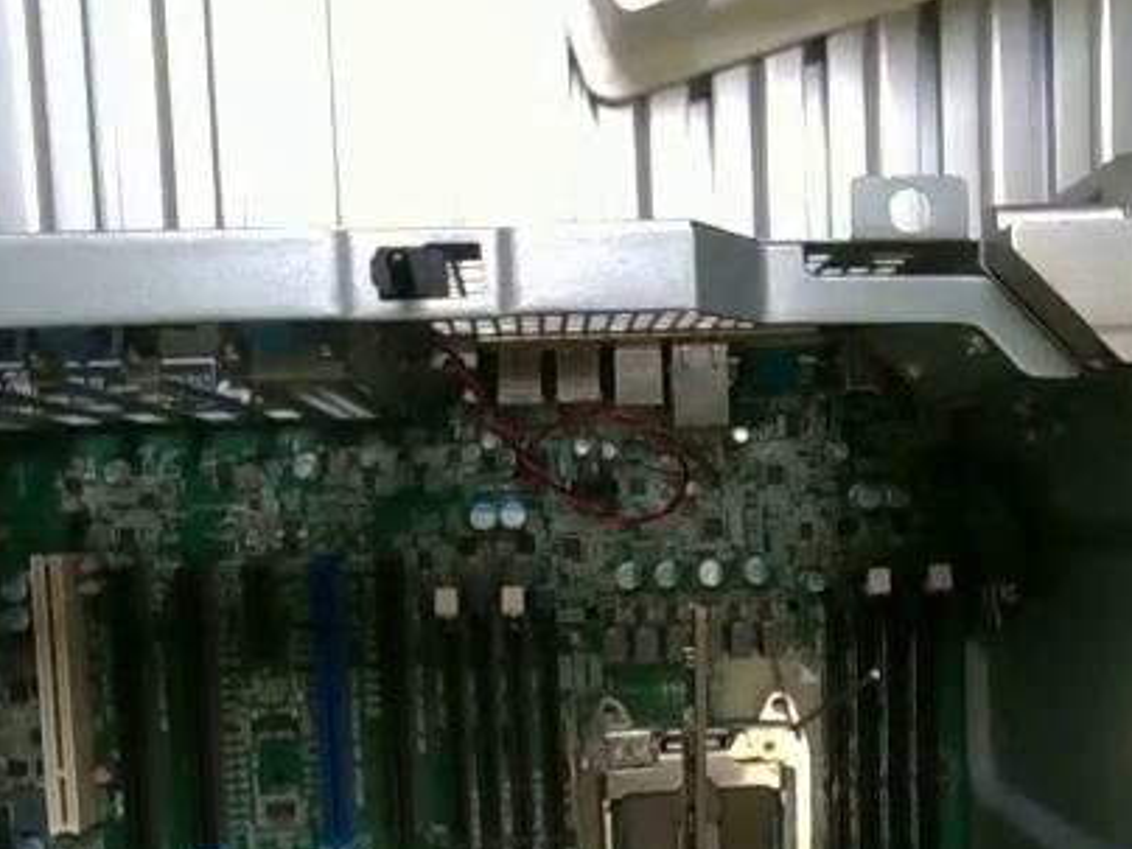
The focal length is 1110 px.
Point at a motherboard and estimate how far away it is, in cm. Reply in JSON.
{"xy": [382, 735], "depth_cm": 35.8}
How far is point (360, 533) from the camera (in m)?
0.355
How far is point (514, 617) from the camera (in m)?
0.351
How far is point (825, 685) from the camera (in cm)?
36.8
